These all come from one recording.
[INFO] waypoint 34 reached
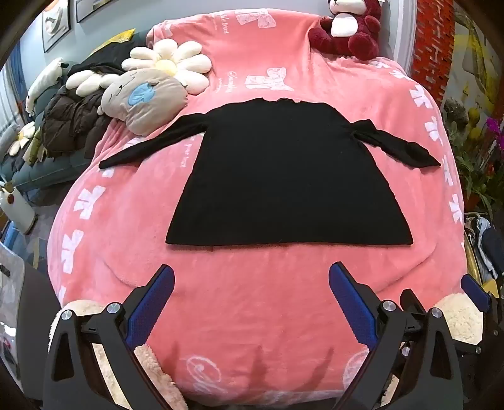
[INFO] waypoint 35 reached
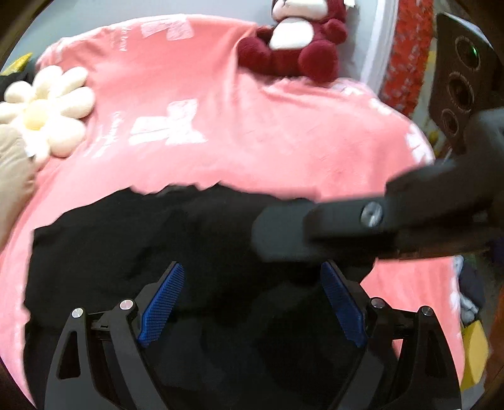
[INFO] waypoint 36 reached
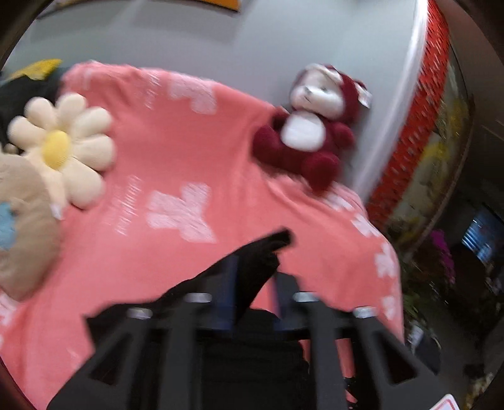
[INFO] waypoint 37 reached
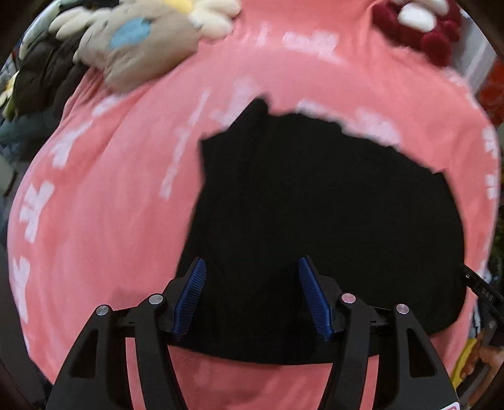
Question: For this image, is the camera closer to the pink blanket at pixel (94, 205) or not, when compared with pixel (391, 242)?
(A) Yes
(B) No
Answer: (B) No

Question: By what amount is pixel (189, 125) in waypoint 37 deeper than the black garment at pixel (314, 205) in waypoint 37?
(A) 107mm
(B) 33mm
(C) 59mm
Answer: (C) 59mm

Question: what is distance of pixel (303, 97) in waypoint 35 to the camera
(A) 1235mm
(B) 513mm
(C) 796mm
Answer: (B) 513mm

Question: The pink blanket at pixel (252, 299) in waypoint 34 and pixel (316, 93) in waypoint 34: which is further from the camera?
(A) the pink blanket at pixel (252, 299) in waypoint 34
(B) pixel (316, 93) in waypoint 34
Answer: (B) pixel (316, 93) in waypoint 34

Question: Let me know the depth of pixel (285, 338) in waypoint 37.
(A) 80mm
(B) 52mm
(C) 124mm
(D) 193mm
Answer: (C) 124mm

